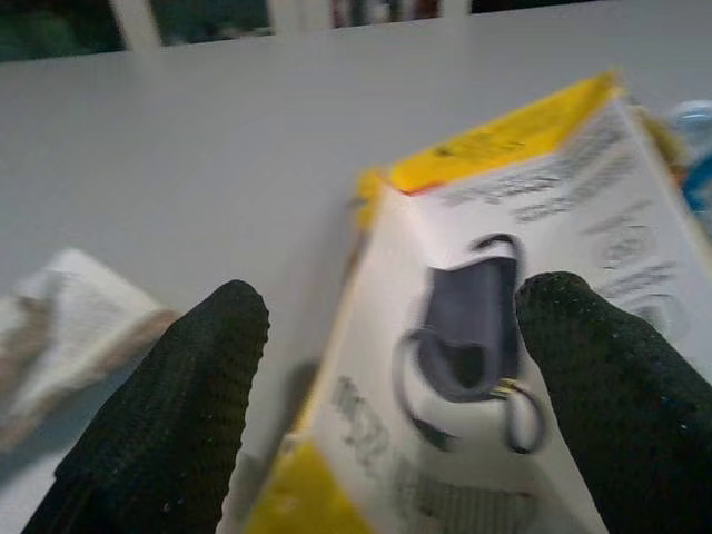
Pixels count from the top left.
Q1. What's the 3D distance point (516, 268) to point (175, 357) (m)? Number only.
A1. 0.135

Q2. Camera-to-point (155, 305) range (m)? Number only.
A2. 0.153

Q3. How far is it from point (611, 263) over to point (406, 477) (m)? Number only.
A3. 0.094

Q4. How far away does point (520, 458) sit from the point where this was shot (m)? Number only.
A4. 0.118

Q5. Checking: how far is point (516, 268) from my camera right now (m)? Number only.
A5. 0.171

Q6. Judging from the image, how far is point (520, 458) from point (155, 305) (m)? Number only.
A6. 0.123

